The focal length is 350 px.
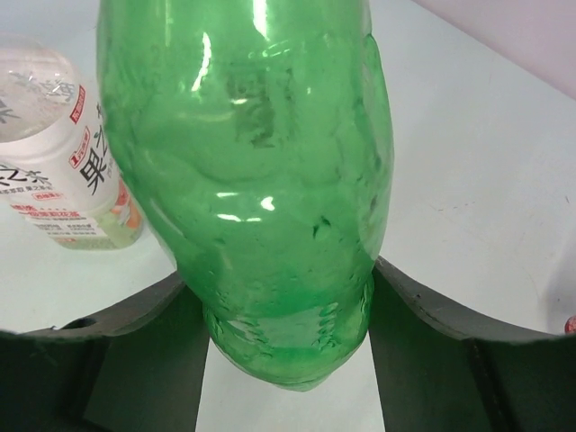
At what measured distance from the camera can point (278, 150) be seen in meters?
0.066

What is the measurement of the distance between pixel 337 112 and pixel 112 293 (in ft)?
1.051

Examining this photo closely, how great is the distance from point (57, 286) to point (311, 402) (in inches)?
9.91

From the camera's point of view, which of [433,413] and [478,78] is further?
[478,78]

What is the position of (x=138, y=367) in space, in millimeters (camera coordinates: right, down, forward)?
(-32, 31, 72)

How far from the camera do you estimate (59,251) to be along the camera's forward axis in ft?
1.085

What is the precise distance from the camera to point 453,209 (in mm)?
403

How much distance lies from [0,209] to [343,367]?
0.363 meters

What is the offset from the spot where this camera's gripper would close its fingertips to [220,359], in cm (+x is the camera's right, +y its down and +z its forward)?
(-6.2, 10.7, 15.9)

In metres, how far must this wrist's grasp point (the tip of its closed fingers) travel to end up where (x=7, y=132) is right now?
0.170

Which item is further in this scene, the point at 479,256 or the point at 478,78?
the point at 478,78

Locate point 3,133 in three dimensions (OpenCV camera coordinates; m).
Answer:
(-0.156, -0.046, 0.188)

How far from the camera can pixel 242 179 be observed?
6.6cm

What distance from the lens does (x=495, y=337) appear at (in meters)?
0.061

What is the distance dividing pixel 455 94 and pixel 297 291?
49.6 centimetres

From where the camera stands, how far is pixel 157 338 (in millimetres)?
83

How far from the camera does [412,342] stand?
8.6 cm

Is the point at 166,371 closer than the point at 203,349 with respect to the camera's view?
Yes

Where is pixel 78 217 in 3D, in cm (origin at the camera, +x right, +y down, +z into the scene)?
(-16.2, -0.1, 26.6)

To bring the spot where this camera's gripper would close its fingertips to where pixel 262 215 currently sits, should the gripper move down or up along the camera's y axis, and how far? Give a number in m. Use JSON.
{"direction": "up", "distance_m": 0.017}

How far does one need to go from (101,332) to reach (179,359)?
35 millimetres

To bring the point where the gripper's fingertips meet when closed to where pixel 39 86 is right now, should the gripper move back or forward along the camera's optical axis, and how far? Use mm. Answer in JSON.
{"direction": "forward", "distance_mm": 45}

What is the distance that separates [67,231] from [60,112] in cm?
12.5

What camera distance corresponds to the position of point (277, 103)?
0.207 ft

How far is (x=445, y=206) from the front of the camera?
0.403 metres

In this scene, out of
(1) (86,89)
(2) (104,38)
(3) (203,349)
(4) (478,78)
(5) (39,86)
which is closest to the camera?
(2) (104,38)

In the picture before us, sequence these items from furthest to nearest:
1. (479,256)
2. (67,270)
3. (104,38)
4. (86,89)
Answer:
1. (479,256)
2. (67,270)
3. (86,89)
4. (104,38)
